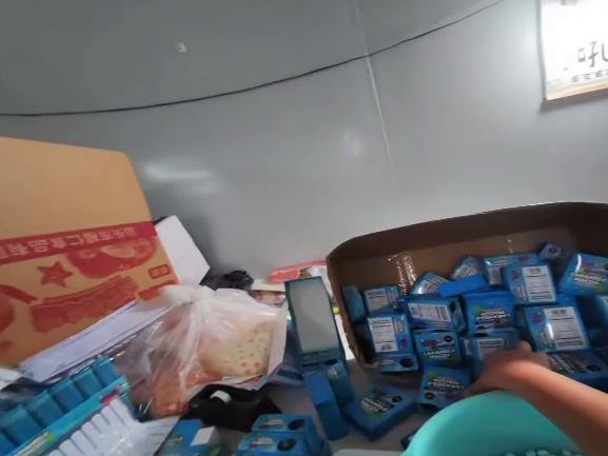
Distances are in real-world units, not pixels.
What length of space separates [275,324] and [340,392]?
29.4 cm

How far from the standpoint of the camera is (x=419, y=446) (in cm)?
29.5

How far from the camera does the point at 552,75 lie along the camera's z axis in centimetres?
106.1

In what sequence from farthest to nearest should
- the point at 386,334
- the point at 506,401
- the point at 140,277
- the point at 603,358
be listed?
the point at 140,277 → the point at 386,334 → the point at 603,358 → the point at 506,401

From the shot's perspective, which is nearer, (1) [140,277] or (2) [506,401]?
(2) [506,401]

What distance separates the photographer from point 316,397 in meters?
0.45

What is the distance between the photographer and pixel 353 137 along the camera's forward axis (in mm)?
1246

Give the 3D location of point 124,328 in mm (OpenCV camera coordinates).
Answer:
(-346, 262, 648)

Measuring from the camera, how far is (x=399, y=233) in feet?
2.01

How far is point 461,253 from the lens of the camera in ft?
2.20

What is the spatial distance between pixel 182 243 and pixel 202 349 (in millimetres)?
603

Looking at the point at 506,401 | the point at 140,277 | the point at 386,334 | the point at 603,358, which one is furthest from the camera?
the point at 140,277

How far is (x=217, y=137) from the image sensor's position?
1.33 m

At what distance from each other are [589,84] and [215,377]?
4.943 ft

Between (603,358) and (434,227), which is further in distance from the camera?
(434,227)

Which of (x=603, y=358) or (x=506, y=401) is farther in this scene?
(x=603, y=358)

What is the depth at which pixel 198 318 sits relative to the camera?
733 millimetres

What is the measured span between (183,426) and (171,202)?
114.1 centimetres

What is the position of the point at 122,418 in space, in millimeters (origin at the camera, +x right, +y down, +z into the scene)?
(-318, 441, 545)

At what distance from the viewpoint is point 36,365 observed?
0.54 m

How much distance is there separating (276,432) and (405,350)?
0.29m

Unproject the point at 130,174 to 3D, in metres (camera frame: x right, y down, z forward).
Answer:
(-0.418, -0.162, 0.908)

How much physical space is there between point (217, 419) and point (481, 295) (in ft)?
1.78
